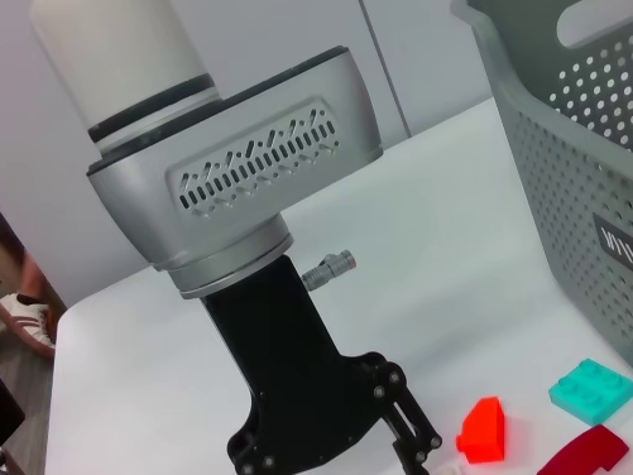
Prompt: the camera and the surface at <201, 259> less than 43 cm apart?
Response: Yes

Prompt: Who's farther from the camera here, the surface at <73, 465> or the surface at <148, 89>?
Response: The surface at <73, 465>

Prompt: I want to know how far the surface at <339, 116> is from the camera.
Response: 31.5 cm

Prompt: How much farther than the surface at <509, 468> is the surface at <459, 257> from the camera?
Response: 16.9 cm

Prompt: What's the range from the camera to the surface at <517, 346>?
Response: 45.1 cm

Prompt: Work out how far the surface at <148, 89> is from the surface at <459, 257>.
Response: 30.2 cm

